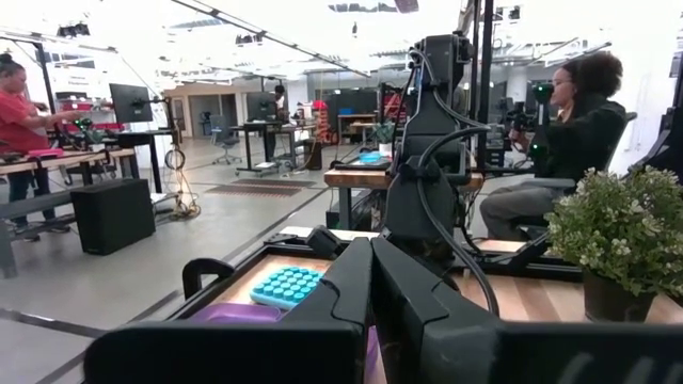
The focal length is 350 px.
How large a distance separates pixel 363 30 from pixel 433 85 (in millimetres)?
5484

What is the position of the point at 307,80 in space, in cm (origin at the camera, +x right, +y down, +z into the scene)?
(-60.7, -193.1, 583.4)

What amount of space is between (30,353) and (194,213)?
7.637 feet

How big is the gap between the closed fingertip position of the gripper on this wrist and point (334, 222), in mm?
2209

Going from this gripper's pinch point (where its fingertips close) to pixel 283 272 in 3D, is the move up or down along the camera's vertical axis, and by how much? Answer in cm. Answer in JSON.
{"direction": "down", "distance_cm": 12.2}

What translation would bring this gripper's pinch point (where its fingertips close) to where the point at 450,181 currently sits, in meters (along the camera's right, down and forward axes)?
(0.109, -0.034, 0.276)

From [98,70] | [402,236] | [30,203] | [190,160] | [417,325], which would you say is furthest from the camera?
[190,160]

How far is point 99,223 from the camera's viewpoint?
116.52 inches

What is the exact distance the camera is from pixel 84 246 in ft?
10.087

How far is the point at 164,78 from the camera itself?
5555 mm

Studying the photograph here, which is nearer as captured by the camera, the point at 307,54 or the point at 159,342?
the point at 159,342

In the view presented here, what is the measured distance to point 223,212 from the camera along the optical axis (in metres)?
4.143

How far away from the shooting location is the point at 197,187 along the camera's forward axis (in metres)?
5.351

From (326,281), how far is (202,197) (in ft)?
16.946

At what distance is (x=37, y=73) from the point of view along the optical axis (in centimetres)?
451.4

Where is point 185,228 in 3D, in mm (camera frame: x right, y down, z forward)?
(-1681, 360, 3650)

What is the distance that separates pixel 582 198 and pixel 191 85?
20.698 feet

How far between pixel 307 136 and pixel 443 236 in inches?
222.47

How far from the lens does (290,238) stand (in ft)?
2.696

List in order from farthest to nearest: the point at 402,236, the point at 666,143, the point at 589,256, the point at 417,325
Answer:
the point at 666,143 → the point at 589,256 → the point at 402,236 → the point at 417,325

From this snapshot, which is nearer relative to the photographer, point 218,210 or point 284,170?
point 218,210

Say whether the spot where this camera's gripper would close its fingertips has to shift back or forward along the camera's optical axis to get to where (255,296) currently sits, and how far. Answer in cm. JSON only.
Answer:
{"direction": "forward", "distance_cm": 46.1}

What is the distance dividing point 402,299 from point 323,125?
5.803 metres

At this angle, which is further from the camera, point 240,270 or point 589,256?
point 240,270

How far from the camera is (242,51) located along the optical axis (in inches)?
222.32

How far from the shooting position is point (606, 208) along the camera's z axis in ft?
1.417

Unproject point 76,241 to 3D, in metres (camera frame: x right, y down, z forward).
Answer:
(-2.632, 0.461, 3.365)
